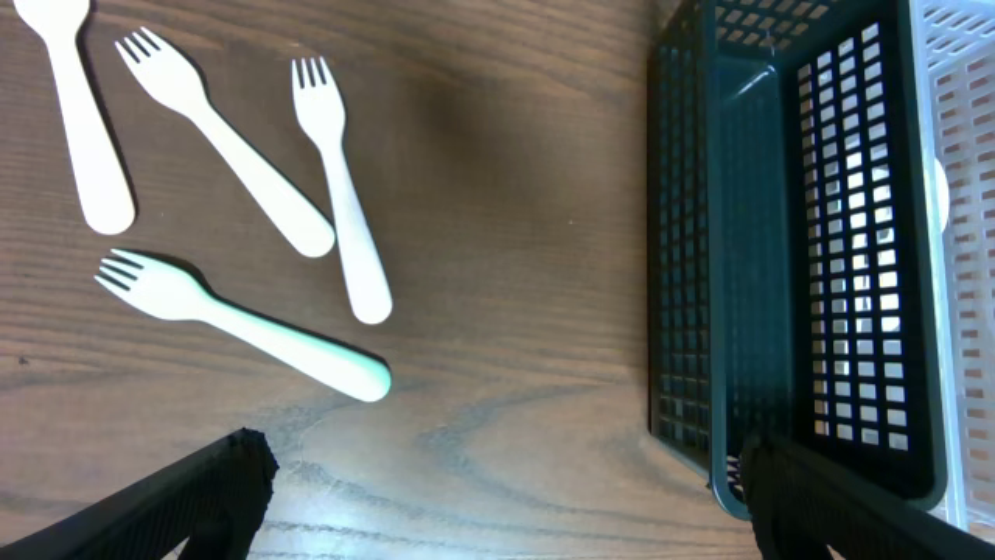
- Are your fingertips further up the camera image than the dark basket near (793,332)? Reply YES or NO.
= NO.
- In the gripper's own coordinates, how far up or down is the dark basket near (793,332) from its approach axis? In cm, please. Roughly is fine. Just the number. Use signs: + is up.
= -10
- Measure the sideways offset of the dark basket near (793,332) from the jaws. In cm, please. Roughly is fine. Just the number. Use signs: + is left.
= -19
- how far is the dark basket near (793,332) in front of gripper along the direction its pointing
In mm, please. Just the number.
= 209
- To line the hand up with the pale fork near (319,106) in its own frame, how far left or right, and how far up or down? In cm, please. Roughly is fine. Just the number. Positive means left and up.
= (10, 4)
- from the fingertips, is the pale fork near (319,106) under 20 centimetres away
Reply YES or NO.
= NO.
